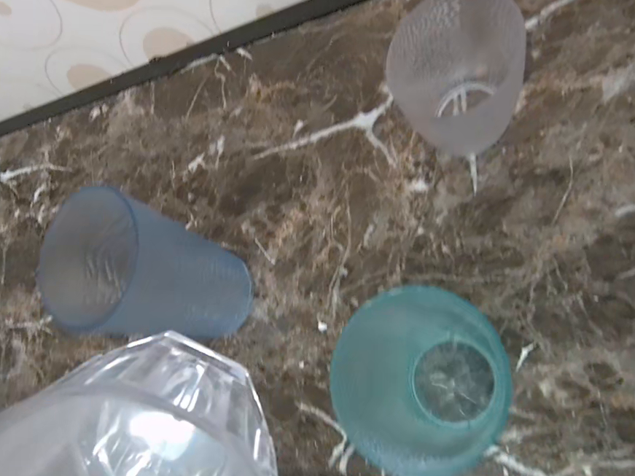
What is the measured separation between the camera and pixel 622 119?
1.037ft

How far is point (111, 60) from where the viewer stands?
53.7cm

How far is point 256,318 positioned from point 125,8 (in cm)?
30.8

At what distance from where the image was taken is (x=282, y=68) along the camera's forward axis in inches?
17.05

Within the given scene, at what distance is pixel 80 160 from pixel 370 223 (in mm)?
335

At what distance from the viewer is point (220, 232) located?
42.1 cm

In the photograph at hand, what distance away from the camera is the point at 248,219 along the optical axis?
41.2 centimetres

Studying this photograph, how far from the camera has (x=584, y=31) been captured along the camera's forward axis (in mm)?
339

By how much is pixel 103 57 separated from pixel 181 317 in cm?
34.5

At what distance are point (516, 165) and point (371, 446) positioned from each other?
204 millimetres

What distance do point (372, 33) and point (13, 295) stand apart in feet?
1.46

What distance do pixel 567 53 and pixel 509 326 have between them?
16.9 centimetres

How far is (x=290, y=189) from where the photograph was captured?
0.40 metres

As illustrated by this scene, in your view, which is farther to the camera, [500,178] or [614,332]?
[500,178]

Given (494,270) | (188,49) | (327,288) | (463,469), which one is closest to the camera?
(463,469)

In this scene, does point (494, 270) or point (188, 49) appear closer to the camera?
point (494, 270)

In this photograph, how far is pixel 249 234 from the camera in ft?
1.34

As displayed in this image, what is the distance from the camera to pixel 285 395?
36.1 centimetres

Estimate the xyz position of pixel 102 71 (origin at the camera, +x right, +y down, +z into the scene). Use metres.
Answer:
(-0.241, -0.170, 0.553)

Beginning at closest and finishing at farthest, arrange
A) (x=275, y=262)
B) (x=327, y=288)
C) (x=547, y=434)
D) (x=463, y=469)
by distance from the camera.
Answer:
(x=463, y=469) → (x=547, y=434) → (x=327, y=288) → (x=275, y=262)

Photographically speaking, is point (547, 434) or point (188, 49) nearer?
point (547, 434)

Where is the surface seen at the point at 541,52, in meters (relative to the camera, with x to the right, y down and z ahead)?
(0.146, -0.112, 0.347)

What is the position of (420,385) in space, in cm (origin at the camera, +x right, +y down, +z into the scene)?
(6.7, 9.3, 32.1)
